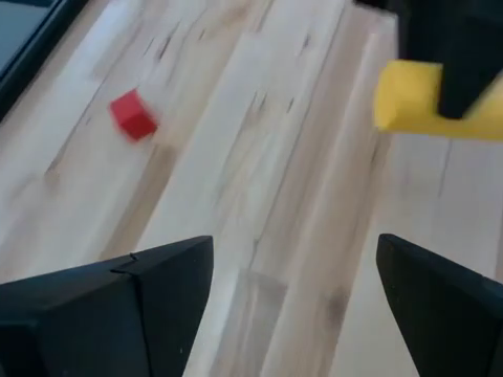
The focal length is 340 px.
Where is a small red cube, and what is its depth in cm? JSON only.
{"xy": [133, 116], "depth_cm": 30.6}
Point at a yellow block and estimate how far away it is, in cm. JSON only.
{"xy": [502, 119], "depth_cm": 14.1}
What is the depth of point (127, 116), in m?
0.31
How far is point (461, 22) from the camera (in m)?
0.13
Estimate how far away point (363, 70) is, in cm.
31.6
